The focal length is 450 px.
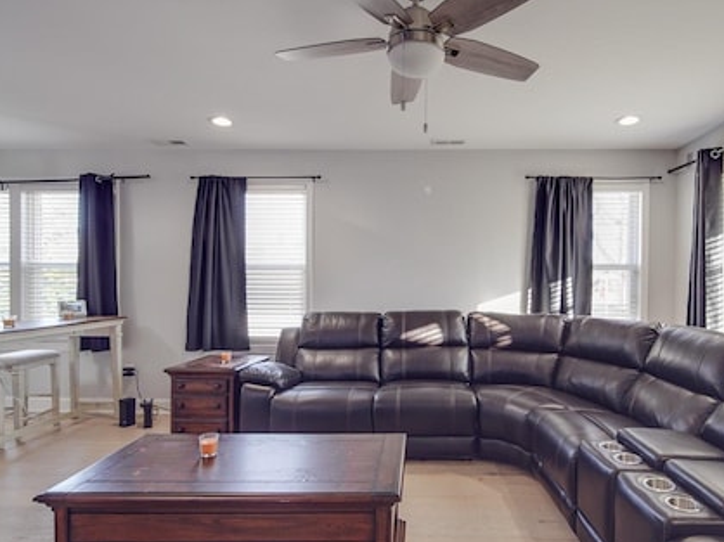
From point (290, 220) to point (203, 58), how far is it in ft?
6.70

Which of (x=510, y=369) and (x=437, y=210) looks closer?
(x=510, y=369)

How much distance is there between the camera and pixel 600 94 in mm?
2914

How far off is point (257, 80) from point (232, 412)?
2391 millimetres

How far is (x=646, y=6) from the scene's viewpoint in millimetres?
1933

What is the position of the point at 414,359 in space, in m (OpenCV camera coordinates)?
(0.48, 0.77, 3.80)

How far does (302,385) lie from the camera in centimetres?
374

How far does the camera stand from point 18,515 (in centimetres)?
277

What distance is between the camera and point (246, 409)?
3.49 meters

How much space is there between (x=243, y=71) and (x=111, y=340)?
10.1 feet

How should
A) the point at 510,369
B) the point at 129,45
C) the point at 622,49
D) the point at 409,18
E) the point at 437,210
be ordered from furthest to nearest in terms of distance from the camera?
the point at 437,210 → the point at 510,369 → the point at 129,45 → the point at 622,49 → the point at 409,18

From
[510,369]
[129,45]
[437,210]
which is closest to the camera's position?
[129,45]

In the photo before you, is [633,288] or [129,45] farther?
[633,288]

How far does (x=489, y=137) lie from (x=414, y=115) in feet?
2.81

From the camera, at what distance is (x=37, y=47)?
9.26 ft

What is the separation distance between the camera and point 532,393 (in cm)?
320

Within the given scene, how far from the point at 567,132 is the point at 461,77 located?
1467 mm

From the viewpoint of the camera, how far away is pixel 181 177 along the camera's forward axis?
487cm

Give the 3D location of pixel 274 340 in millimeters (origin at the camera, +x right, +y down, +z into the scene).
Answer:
(-835, 714, 4701)

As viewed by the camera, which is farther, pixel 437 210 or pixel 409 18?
pixel 437 210

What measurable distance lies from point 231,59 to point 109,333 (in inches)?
124

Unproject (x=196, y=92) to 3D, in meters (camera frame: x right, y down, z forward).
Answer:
(-1.09, -1.22, 3.34)

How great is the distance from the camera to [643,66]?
2494 millimetres
